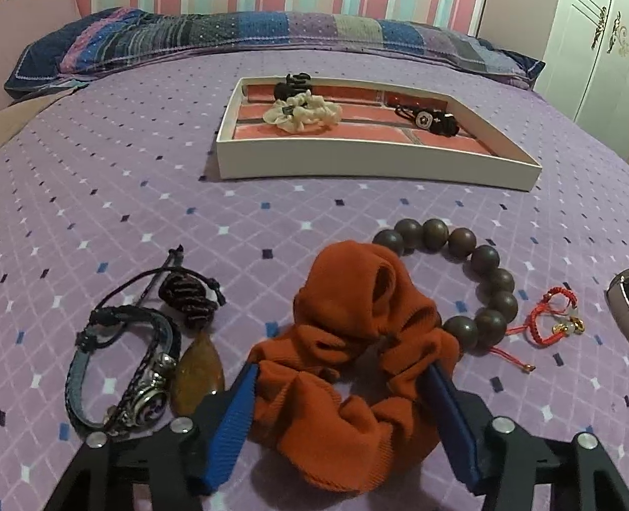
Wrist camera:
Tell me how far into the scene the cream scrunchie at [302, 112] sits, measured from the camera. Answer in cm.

30.0 cm

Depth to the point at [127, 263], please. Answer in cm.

16.7 cm

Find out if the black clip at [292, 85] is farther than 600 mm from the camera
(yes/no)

no

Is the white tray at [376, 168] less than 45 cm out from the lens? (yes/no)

yes

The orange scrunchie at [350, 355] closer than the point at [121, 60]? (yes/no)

yes

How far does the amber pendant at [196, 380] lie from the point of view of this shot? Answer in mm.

110 mm

